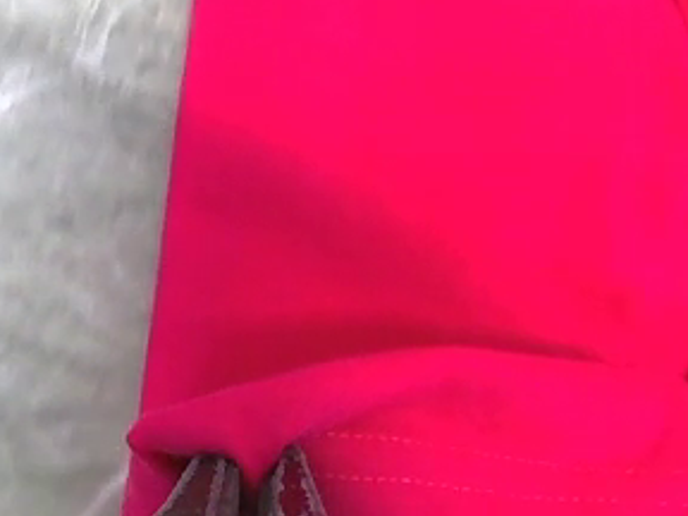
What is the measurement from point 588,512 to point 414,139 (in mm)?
83

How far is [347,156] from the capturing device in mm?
189

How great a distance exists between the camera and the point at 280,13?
181 millimetres

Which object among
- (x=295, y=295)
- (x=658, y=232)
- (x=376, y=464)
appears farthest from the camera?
(x=658, y=232)

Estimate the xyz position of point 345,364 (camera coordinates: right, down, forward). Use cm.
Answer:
(0.0, 2.0, 17.1)

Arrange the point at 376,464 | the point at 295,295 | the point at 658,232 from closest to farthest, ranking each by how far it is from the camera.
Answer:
the point at 376,464
the point at 295,295
the point at 658,232

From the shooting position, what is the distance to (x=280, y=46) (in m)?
0.18

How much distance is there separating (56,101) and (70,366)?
5.2cm

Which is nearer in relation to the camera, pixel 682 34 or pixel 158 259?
pixel 158 259

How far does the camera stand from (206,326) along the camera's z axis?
18.6cm

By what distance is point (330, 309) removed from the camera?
192 millimetres

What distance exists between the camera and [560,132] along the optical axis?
0.20 m

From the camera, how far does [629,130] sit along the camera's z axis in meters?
0.21

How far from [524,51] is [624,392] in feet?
0.24

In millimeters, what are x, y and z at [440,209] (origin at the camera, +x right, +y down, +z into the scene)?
(20, -10, 197)

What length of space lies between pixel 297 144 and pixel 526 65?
0.05 meters

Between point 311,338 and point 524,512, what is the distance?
0.06 metres

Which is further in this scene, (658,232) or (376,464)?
(658,232)

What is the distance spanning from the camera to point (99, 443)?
19.1cm

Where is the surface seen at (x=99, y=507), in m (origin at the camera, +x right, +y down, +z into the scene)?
(-0.053, 0.054, 0.195)

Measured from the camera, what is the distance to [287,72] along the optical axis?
18.3cm

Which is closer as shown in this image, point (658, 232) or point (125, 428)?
point (125, 428)

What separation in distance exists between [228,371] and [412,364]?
0.04 m
